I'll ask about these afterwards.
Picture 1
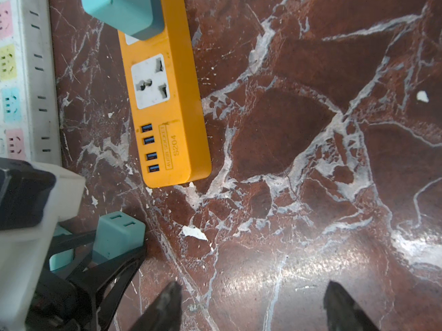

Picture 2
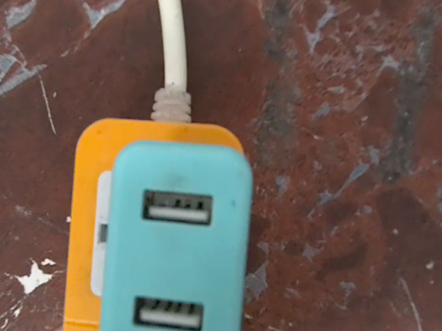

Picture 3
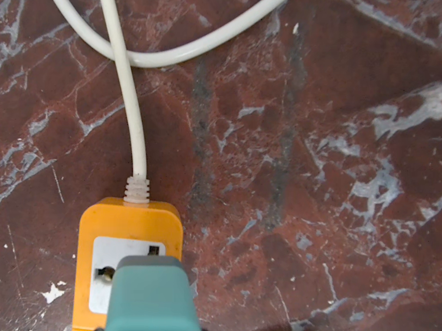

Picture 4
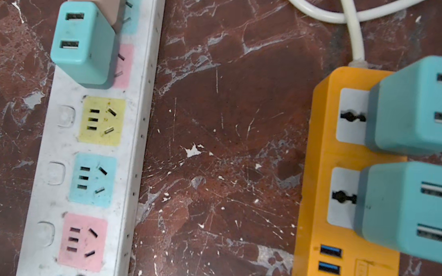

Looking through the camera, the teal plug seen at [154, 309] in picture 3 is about 7.7cm away.
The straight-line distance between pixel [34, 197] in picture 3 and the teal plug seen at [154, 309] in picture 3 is 11.5cm.
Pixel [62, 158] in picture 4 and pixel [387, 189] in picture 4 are 20.6cm apart.
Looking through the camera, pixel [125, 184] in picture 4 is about 18.8cm away.
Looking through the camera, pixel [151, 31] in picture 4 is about 20.5cm away.
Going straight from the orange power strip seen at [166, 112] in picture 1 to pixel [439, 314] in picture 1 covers 23.1cm.
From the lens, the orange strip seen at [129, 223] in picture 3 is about 13.0cm away.
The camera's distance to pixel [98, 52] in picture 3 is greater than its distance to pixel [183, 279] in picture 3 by 6.2cm.
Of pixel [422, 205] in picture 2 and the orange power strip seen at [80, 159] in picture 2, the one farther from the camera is pixel [422, 205] in picture 2.
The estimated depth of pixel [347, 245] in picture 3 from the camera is 18.3cm.
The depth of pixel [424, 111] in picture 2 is 15.7cm.
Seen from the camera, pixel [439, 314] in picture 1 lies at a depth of 13.7cm.
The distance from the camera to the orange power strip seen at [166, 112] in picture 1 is 18.8cm.
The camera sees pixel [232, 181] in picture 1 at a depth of 20.1cm.
